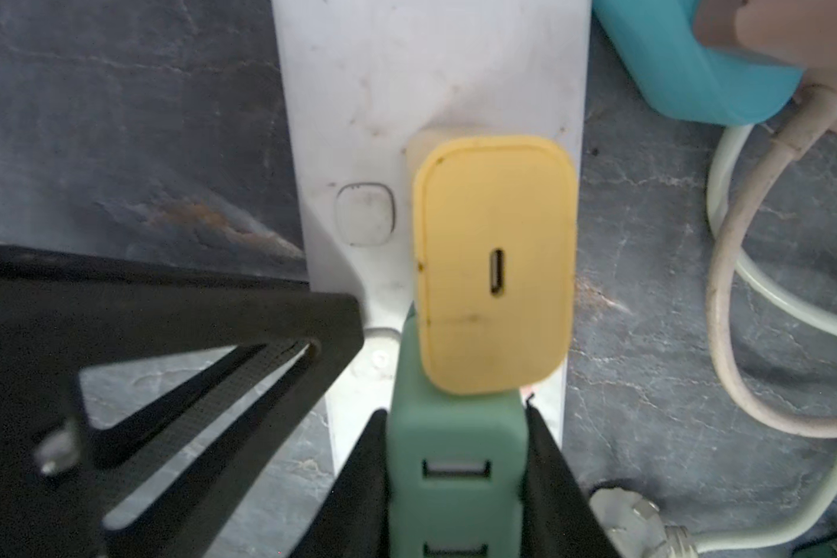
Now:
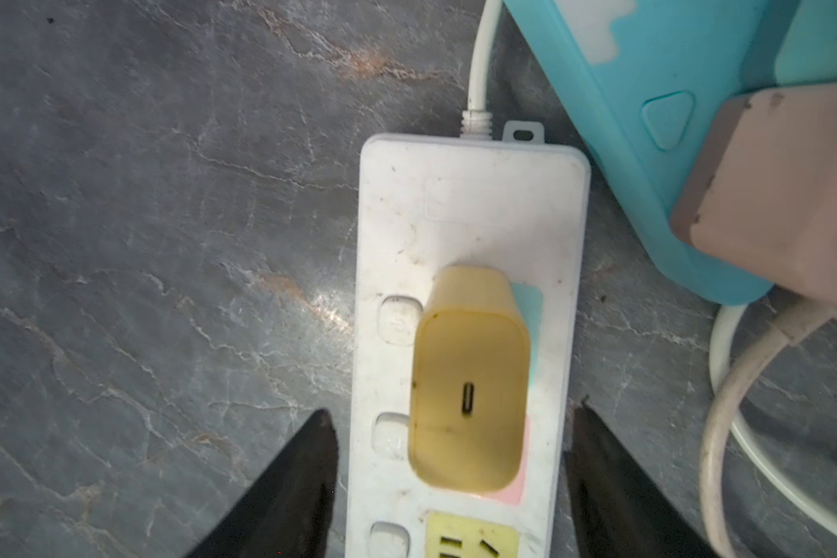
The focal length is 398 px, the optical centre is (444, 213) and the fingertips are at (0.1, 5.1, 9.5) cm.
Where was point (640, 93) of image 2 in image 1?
out of view
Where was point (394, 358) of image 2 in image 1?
[364, 263]
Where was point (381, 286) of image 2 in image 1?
[332, 173]
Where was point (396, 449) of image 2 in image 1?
[382, 367]
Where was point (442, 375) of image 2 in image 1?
[458, 245]
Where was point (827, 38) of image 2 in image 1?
out of view
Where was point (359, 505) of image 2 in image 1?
[347, 441]
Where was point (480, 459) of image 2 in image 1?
[520, 346]
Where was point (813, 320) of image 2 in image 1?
[818, 126]
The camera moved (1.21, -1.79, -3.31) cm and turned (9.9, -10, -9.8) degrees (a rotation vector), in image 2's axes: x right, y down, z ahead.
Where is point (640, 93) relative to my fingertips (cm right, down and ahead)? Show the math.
Same point in image 1: out of view, so can't triangulate
Estimated depth ≈ 11.1 cm
Right of the camera ≈ 5.5 cm
Down from the camera ≈ -3.1 cm
From the fingertips = (right, down, depth) − fingertips = (5.5, -3.1, 11.1) − (0.1, 5.1, 9.5) = (5.4, -8.2, 1.6) cm
Between the fingers? no
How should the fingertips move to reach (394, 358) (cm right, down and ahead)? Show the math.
Same point in image 1: (364, 263)
Lens distortion: small, but non-square pixels can throw off triangulation
Estimated depth ≈ 14.2 cm
Right of the camera ≈ -1.8 cm
Down from the camera ≈ 4.9 cm
From the fingertips = (right, down, depth) − fingertips = (-1.8, 4.9, 14.2) − (0.1, 5.1, 9.5) = (-1.9, -0.2, 4.7) cm
Between the fingers? no
